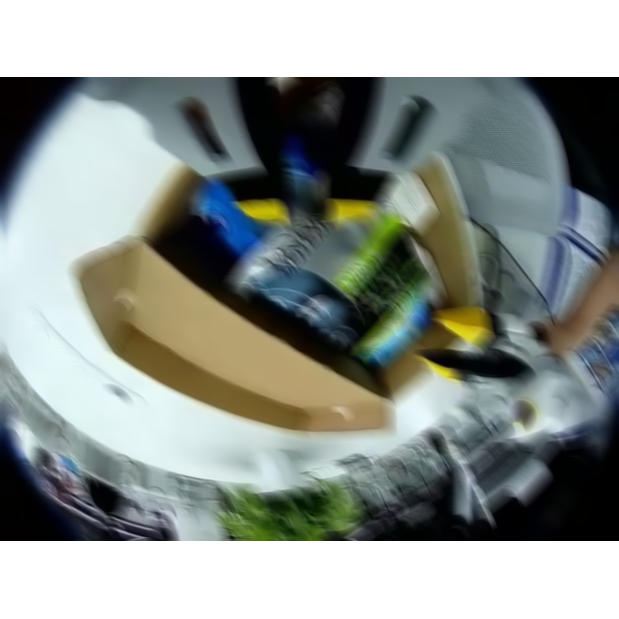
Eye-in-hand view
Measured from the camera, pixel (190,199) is 8.8 centimeters away.
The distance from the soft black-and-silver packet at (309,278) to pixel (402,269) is 9.5 centimeters.
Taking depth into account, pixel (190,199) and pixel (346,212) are 8.8 centimeters apart.
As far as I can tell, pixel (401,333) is 24.0 centimeters from the camera.
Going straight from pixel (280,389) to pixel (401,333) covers 16.5 centimeters.
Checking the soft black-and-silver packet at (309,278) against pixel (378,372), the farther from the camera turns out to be pixel (378,372).
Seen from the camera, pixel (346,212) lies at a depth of 9.4 centimeters.
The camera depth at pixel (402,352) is 25.2 centimeters.
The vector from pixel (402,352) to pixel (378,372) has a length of 4.3 centimeters.
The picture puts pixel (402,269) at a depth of 17.2 centimeters.
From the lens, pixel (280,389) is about 22.7 centimeters away.
